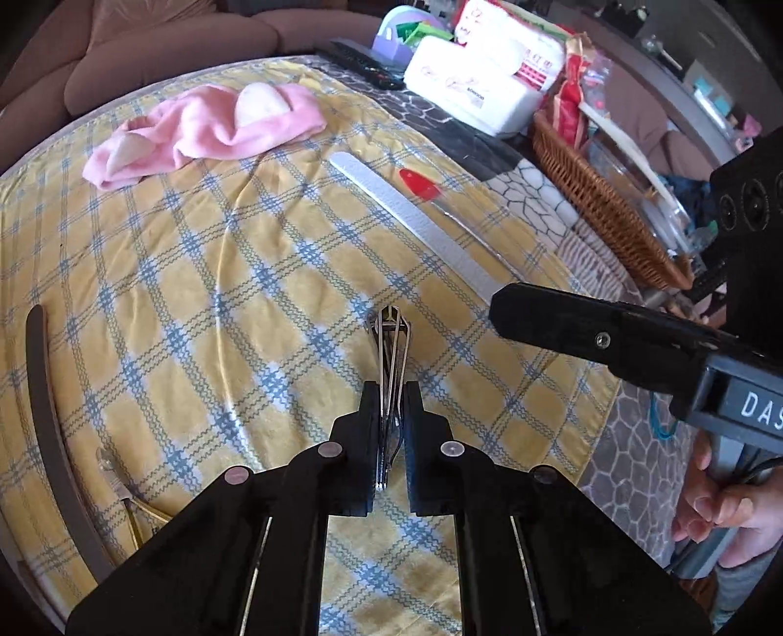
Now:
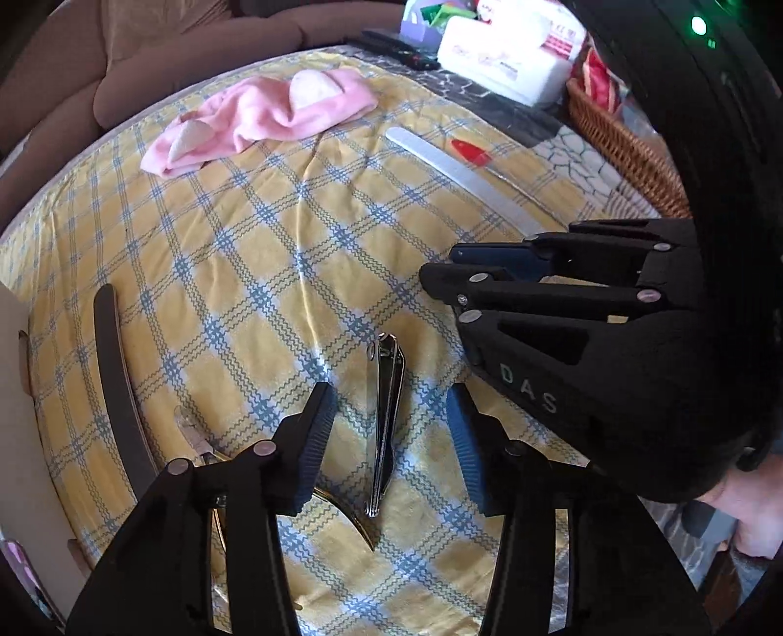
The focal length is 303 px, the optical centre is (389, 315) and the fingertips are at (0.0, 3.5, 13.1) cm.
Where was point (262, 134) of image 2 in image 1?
[201, 152]
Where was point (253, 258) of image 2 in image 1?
[173, 295]
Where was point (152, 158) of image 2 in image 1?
[92, 167]
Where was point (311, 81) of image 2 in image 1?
[259, 96]
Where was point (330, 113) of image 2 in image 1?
[273, 133]
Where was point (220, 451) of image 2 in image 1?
[139, 497]
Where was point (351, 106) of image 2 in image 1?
[297, 126]
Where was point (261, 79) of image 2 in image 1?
[208, 90]
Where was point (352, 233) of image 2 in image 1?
[275, 274]
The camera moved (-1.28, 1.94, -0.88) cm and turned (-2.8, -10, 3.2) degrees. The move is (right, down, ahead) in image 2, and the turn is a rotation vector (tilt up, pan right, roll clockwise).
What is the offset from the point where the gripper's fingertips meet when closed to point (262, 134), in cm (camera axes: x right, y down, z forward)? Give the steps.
Same point in image 1: (201, 152)
Lens distortion: too large to triangulate
Depth: about 17.1 cm
Right of the camera: about -8.9 cm
Down from the camera: about -12.7 cm
Offset = (right, down, depth) - fingertips = (-8.9, -12.7, 17.1) - (0.0, 3.5, 13.1) = (-8.9, -16.2, 4.0) cm
Would closing now pinch that exact spot? no
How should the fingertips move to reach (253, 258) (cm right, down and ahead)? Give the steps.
Same point in image 1: (173, 295)
Lens distortion: too large to triangulate
Depth: about 14.7 cm
Right of the camera: about -7.2 cm
Down from the camera: about -3.0 cm
Offset = (right, down, depth) - fingertips = (-7.2, -3.0, 14.7) - (0.0, 3.5, 13.1) = (-7.2, -6.5, 1.6) cm
Would closing now pinch that exact spot? no
